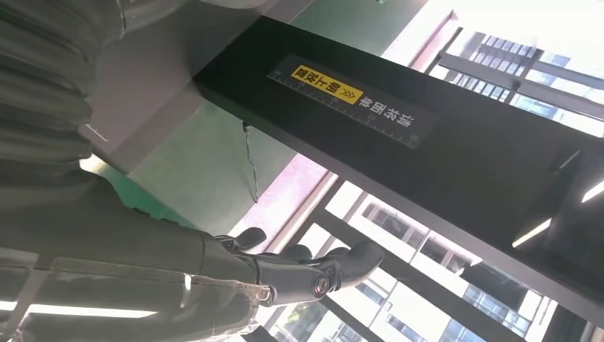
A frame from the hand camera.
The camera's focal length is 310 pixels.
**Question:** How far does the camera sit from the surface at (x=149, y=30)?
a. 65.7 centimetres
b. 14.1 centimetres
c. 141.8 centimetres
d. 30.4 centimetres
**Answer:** d.

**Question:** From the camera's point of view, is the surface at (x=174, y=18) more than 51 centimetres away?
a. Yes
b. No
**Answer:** b.

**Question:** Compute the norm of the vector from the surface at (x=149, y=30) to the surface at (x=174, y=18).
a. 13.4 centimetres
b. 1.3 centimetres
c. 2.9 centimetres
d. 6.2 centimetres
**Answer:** c.

